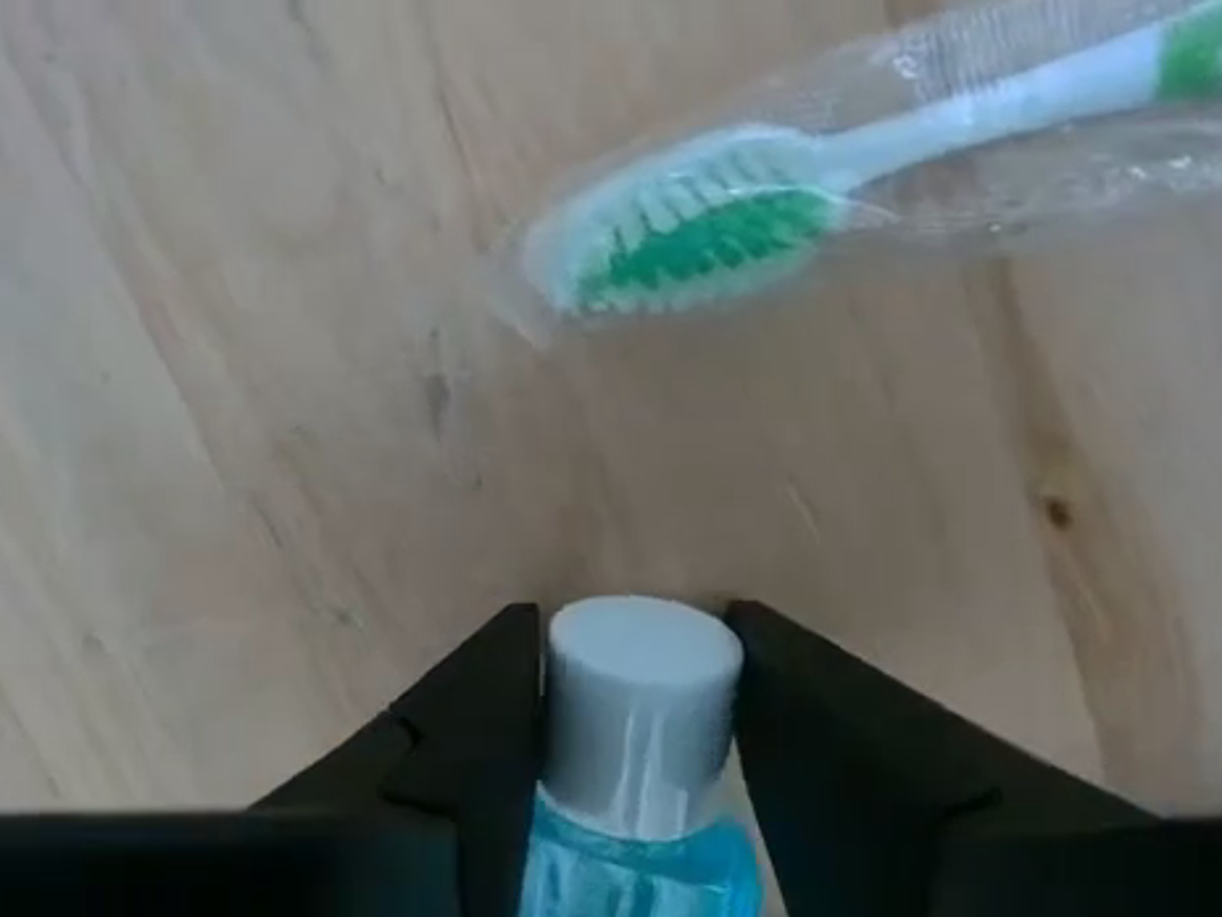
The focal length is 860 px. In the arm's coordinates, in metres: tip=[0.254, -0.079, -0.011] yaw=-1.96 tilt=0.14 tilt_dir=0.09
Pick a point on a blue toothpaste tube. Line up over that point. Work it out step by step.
Blue toothpaste tube: at (638, 768)
Spot straight below the gripper: (630, 631)
Error right in the image ~ 0.000 m
Error up in the image ~ -0.006 m
Image right, in the arm's axes = (cos(yaw), sin(yaw)) = (cos(-1.96), sin(-1.96)) = (-0.379, -0.925)
Image up, in the arm's axes = (-sin(yaw), cos(yaw)) = (0.925, -0.379)
Move = error right * image right + error up * image up = 0.000 * (-0.379, -0.925) + (-0.006) * (0.925, -0.379) = (-0.006, 0.002) m
New position = tip + move = (0.254, -0.079) + (-0.006, 0.002) = (0.248, -0.077) m
Distance to move = sqrt((-0.006)**2 + 0.002**2) = 0.006 m
Already lined up (within 0.02 m)? 0.006 < 0.02, so yes
